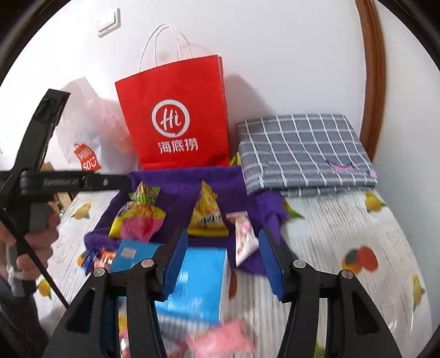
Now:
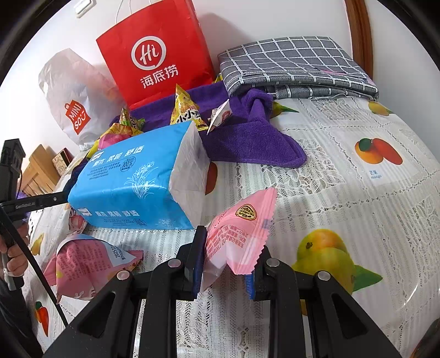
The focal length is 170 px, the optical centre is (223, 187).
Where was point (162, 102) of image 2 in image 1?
[178, 174]
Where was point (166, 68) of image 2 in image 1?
[187, 140]
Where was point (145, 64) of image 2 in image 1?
[165, 129]
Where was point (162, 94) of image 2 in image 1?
[178, 163]
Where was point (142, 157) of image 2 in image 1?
[191, 288]
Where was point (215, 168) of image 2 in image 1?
[235, 276]
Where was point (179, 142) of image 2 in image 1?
[221, 281]
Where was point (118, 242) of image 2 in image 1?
hidden
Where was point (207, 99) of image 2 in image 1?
[224, 183]
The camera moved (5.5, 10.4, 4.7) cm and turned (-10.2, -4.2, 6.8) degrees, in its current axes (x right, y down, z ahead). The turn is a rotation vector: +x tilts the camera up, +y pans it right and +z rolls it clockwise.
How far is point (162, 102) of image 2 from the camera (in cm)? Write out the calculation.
In image 1: (178, 174)
Lens distortion: too large to triangulate
Estimated depth ≈ 33.5 cm
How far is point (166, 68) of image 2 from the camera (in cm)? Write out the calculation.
In image 1: (187, 140)
Lens distortion: too large to triangulate
Estimated depth ≈ 28.7 cm
